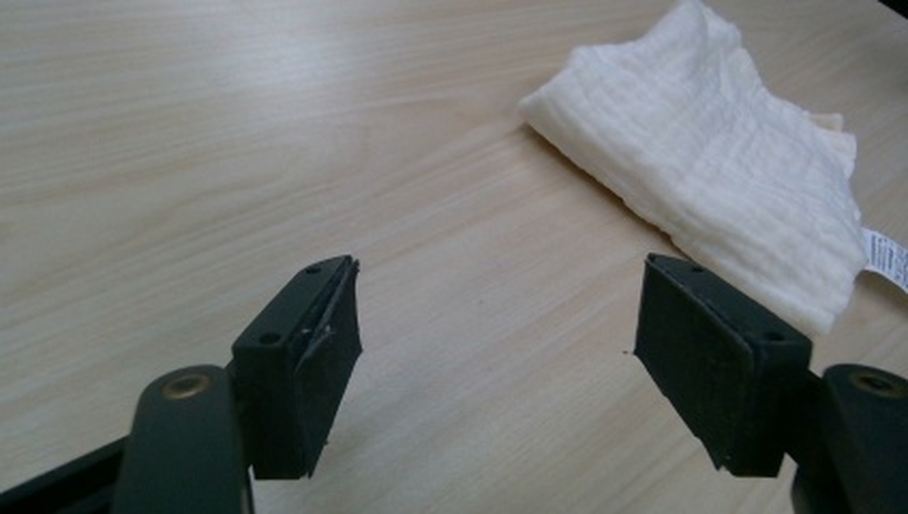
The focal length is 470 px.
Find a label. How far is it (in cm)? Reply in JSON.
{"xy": [887, 253], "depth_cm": 22.9}
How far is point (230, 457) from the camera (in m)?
0.05
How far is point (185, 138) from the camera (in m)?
0.18
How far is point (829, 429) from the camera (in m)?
0.06
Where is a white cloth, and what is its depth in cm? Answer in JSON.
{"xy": [722, 163], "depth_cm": 21.3}
